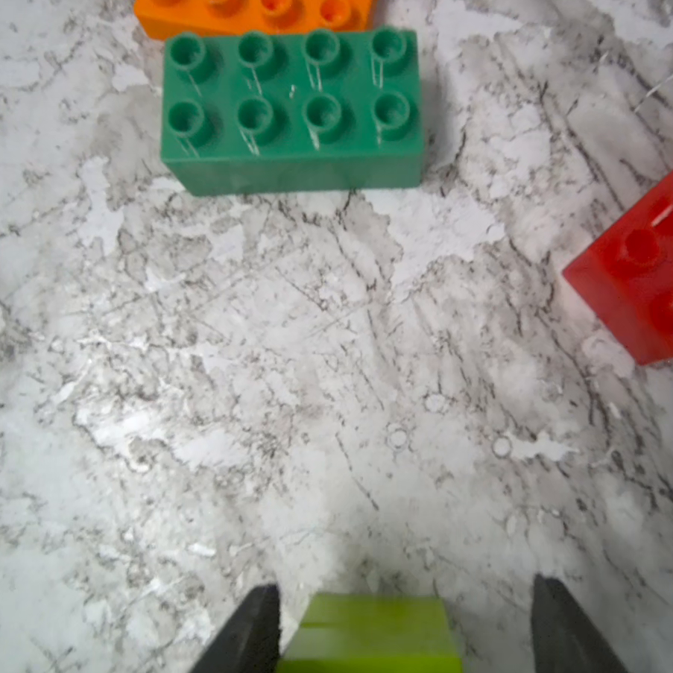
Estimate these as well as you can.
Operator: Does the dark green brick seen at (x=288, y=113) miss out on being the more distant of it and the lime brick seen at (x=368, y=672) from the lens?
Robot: no
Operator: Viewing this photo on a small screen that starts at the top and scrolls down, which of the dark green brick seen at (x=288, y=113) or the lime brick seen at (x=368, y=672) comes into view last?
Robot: the lime brick
